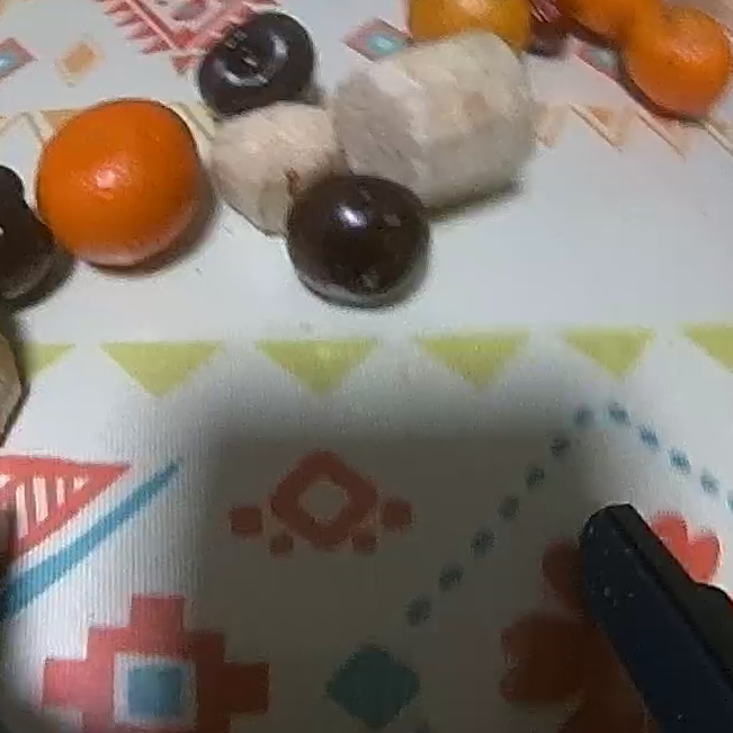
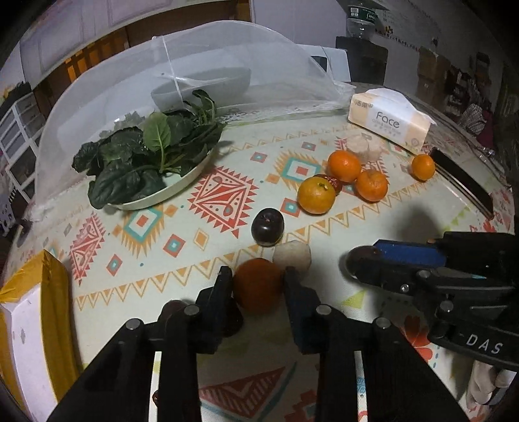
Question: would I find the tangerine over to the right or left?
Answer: right

